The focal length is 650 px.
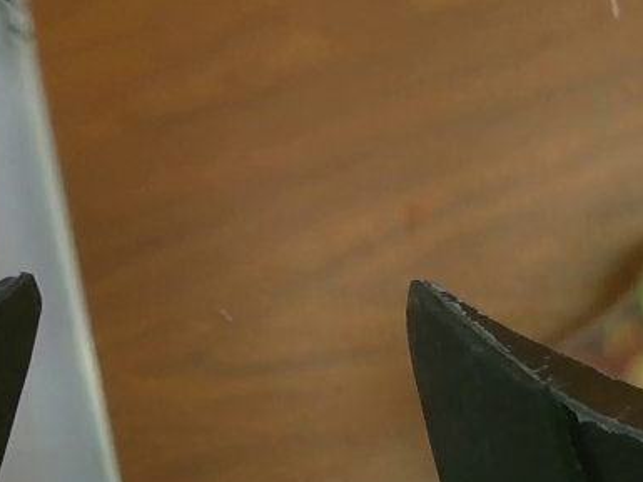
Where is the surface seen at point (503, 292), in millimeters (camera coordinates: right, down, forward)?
(107, 30, 404)

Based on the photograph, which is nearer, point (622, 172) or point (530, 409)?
point (530, 409)

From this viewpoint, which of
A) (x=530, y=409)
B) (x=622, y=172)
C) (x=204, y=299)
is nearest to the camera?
(x=530, y=409)

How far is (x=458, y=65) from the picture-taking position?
0.422m

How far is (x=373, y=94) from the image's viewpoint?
0.430 metres

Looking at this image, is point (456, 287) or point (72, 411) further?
point (72, 411)

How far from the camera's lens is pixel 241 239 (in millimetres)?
435

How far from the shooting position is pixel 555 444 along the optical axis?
0.084 m

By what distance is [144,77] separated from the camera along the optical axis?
18.10 inches

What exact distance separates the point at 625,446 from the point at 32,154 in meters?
0.487

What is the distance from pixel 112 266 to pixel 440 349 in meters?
0.361

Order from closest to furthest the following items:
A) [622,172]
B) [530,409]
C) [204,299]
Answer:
[530,409] → [622,172] → [204,299]

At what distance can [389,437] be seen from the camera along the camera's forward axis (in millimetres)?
406

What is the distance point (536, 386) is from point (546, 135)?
345mm

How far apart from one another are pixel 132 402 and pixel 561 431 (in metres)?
0.395

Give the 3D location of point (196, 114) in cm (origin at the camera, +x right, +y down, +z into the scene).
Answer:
(-8.9, -9.0, 45.0)

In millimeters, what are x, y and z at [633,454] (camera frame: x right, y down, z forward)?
(30, 21, 68)

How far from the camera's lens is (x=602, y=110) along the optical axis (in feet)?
1.329

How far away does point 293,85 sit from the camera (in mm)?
440

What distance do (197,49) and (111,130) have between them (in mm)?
87

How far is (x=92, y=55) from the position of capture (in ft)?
1.540

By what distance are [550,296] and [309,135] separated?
0.178m

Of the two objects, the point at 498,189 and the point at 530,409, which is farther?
the point at 498,189
